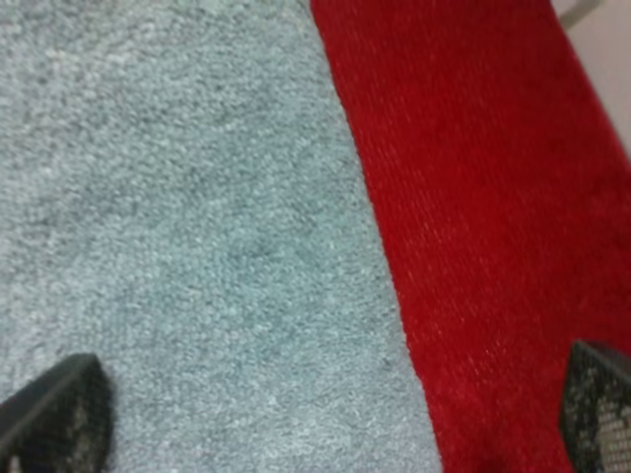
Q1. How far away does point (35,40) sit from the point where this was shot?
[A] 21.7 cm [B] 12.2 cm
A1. [B] 12.2 cm

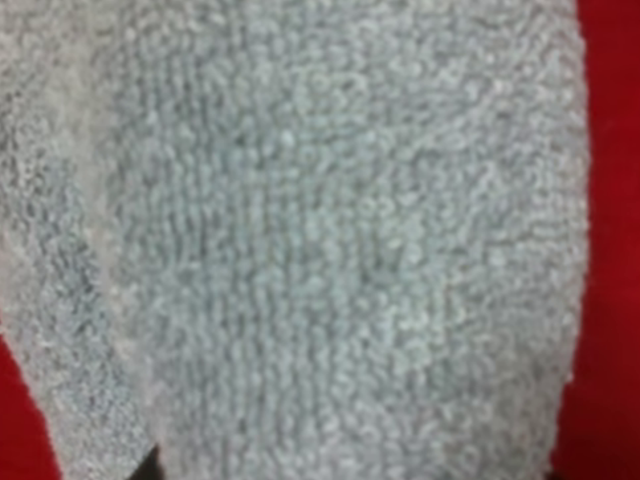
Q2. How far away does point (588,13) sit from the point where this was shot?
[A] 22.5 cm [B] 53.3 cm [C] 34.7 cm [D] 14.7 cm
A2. [A] 22.5 cm

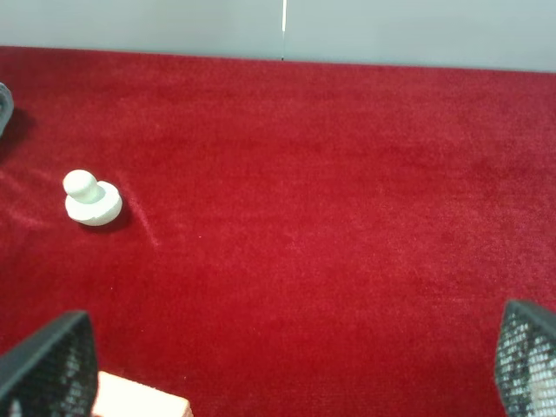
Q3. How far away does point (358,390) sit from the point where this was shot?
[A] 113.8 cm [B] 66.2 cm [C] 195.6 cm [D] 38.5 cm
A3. [D] 38.5 cm

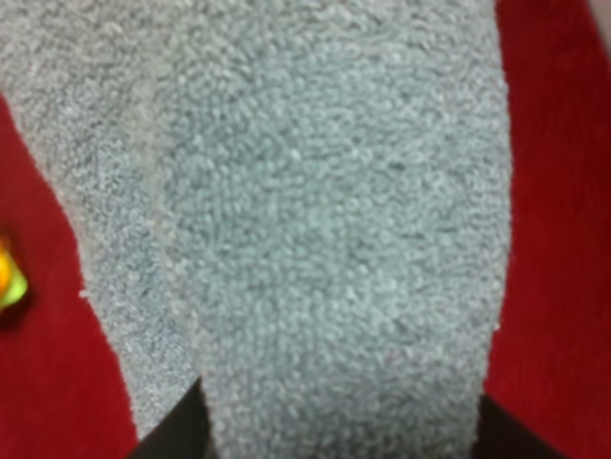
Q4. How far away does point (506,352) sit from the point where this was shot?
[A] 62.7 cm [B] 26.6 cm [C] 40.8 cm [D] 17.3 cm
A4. [B] 26.6 cm

